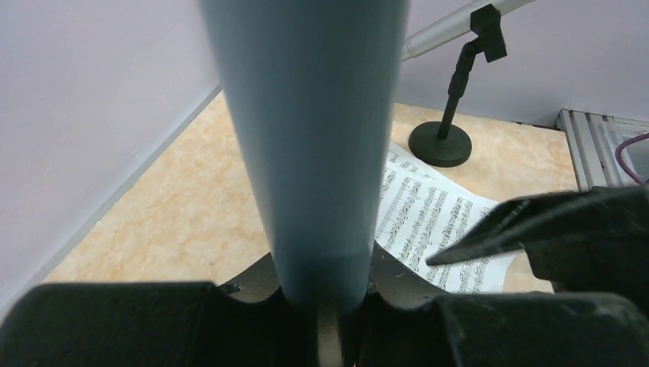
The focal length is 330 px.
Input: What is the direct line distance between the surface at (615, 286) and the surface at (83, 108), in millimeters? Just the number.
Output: 623
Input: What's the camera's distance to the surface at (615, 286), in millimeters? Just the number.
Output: 181
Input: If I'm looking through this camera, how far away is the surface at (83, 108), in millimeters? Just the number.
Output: 481
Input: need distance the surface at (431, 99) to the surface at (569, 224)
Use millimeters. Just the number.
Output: 590
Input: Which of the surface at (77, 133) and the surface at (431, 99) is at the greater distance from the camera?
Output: surface at (431, 99)
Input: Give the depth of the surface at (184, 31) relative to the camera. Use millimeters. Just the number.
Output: 638
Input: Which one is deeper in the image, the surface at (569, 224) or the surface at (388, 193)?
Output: surface at (388, 193)
